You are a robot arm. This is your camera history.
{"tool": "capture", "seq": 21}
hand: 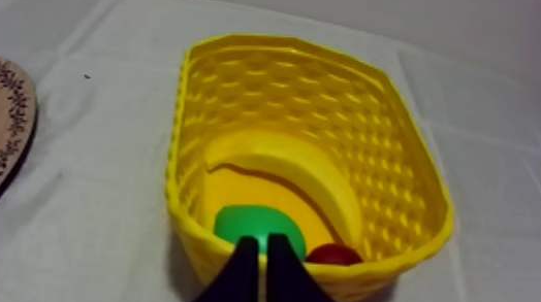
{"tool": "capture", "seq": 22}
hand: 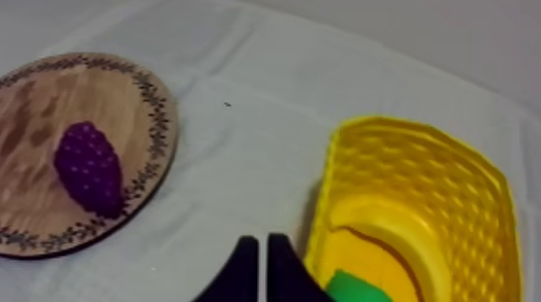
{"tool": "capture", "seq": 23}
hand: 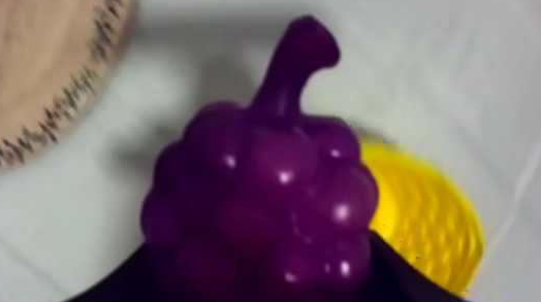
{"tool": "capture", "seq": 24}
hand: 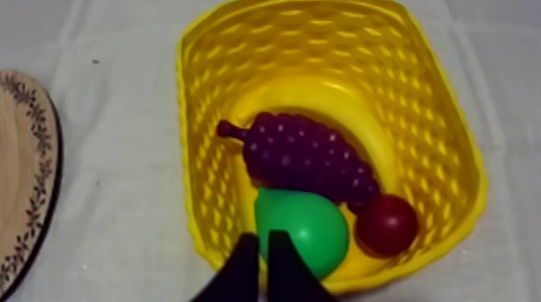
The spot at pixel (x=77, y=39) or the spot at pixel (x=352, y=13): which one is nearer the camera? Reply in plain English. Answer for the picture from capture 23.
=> Of the spot at pixel (x=352, y=13) and the spot at pixel (x=77, y=39), the one nearer the lens is the spot at pixel (x=77, y=39).
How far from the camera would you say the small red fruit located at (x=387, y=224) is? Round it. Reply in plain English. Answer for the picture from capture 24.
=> The camera is separated from the small red fruit located at (x=387, y=224) by 27 cm.
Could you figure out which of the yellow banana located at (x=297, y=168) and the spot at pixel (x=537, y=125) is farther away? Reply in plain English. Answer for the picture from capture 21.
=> Of the pair the yellow banana located at (x=297, y=168) and the spot at pixel (x=537, y=125), the one farther out is the spot at pixel (x=537, y=125).
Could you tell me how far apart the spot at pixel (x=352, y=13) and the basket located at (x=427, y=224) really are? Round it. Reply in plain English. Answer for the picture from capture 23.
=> The distance of the spot at pixel (x=352, y=13) from the basket located at (x=427, y=224) is about 20 cm.
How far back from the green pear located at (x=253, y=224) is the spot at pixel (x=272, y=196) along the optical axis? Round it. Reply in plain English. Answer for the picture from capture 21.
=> Seen from the camera, the spot at pixel (x=272, y=196) lies further off than the green pear located at (x=253, y=224) by about 8 cm.
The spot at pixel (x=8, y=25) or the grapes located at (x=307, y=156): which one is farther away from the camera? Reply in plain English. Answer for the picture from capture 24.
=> In terms of distance to the camera, between the spot at pixel (x=8, y=25) and the grapes located at (x=307, y=156) the larger belongs to the spot at pixel (x=8, y=25).
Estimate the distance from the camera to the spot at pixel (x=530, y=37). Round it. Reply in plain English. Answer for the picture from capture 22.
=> In camera coordinates, the spot at pixel (x=530, y=37) has a depth of 50 cm.
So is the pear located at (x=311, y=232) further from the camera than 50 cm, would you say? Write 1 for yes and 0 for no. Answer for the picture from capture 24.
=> 0
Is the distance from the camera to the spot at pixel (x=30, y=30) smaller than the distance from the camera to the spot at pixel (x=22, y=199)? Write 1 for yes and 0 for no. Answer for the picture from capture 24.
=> 0
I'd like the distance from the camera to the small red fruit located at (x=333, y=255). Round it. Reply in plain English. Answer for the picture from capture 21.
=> The distance between the lens and the small red fruit located at (x=333, y=255) is 27 cm.
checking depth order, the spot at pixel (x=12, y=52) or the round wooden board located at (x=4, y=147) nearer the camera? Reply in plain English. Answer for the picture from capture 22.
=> In the depth comparison of the spot at pixel (x=12, y=52) and the round wooden board located at (x=4, y=147), the closer one is the round wooden board located at (x=4, y=147).
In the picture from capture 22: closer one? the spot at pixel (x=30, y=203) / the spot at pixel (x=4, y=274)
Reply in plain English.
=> Looking at the spot at pixel (x=30, y=203) and the spot at pixel (x=4, y=274), the camera sits closer to the spot at pixel (x=4, y=274).
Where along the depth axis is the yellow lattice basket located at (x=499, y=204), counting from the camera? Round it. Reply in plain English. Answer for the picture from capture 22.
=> Along the camera's viewing axis, the yellow lattice basket located at (x=499, y=204) is 32 cm out.
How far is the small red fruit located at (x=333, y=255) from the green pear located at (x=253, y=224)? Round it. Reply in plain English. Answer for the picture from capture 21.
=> The actual distance between the small red fruit located at (x=333, y=255) and the green pear located at (x=253, y=224) is close to 6 cm.
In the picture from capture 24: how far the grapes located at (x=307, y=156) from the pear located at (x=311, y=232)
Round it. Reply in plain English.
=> Straight-line distance, the grapes located at (x=307, y=156) to the pear located at (x=311, y=232): 5 cm.
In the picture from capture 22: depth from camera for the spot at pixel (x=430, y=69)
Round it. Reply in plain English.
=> The z-distance from the camera to the spot at pixel (x=430, y=69) is 58 cm.
